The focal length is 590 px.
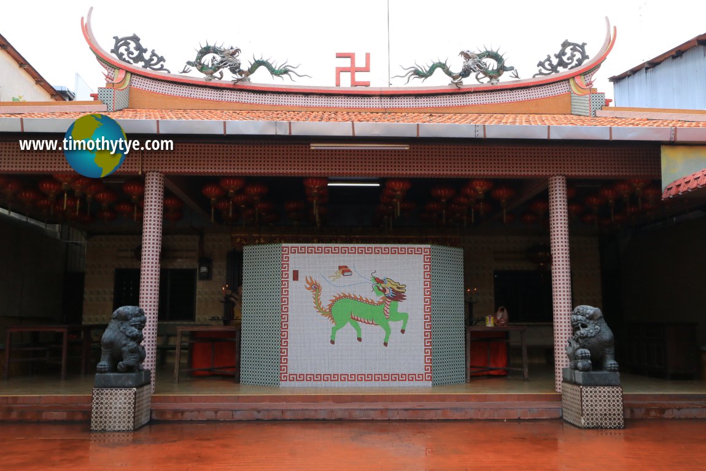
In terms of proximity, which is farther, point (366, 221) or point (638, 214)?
point (366, 221)

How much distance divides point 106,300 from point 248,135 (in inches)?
281

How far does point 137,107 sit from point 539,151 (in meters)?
6.55

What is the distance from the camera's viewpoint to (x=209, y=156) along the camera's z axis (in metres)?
8.16

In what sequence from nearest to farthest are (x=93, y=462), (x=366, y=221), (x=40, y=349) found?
1. (x=93, y=462)
2. (x=40, y=349)
3. (x=366, y=221)

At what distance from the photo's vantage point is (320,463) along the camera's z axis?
5.54 meters

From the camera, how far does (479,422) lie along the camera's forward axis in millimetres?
7477

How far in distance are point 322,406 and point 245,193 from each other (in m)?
3.93

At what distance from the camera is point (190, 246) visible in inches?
512

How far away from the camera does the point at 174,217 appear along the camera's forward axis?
11.1 m

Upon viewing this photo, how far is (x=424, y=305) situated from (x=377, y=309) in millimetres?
721

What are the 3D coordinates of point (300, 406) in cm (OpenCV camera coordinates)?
(-67, 220, 762)

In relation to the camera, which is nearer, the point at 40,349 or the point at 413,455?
the point at 413,455

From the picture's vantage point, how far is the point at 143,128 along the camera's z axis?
24.3 ft

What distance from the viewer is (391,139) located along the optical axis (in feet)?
25.6

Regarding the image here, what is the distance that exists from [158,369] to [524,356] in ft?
21.6

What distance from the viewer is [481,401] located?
7.82 m

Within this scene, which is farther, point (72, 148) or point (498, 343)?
point (498, 343)

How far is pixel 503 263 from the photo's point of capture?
13250 mm

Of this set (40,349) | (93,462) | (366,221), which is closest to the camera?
(93,462)

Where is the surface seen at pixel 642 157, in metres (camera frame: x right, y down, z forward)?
(4.03, -1.09, 8.27)

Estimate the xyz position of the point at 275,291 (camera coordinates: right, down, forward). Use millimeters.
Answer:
(-1165, 845, 8969)

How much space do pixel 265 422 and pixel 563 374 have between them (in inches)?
154
